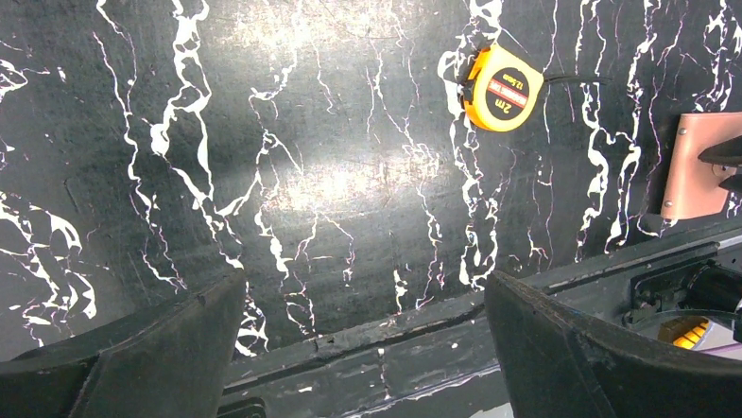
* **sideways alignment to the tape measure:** 4.1 in to the right
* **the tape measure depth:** 12.3 in
